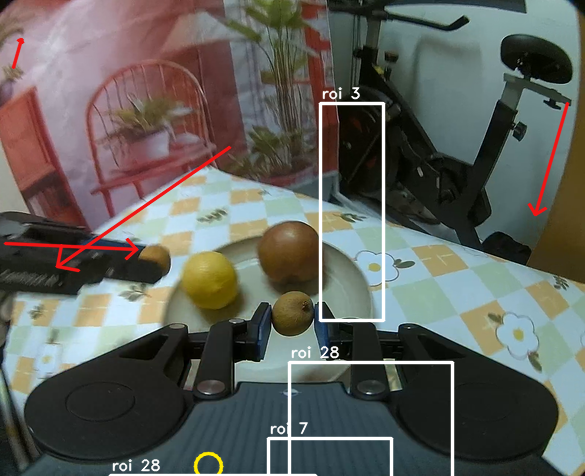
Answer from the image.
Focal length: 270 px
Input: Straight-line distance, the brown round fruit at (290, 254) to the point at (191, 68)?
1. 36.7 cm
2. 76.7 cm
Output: 2
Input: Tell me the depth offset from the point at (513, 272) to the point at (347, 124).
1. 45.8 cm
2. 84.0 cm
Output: 2
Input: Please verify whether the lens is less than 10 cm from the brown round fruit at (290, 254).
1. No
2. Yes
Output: 1
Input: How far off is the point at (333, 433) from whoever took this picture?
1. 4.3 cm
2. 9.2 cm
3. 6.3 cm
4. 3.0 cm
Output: 1
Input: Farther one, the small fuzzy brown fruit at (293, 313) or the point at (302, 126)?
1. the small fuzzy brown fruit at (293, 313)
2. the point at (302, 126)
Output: 2
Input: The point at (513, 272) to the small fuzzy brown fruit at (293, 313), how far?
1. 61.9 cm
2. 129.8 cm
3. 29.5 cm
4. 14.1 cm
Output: 3
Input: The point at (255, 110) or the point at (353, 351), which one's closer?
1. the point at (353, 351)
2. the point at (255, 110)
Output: 1
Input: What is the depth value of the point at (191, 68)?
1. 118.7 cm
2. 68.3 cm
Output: 2
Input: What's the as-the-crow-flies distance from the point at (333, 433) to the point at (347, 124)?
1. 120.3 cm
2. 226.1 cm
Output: 1
